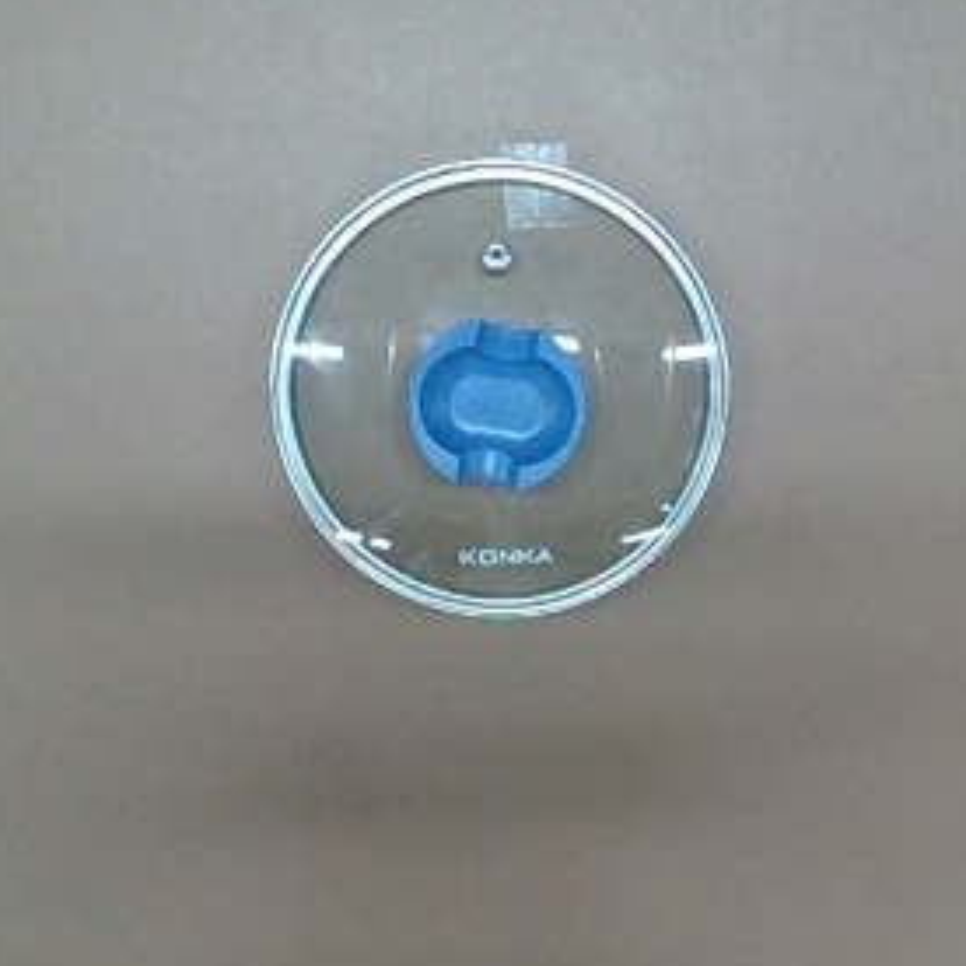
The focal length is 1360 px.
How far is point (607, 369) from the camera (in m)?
0.509
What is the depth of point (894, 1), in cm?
48.4
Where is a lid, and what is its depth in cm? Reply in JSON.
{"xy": [495, 344], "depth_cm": 49.3}
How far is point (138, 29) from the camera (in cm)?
47.6
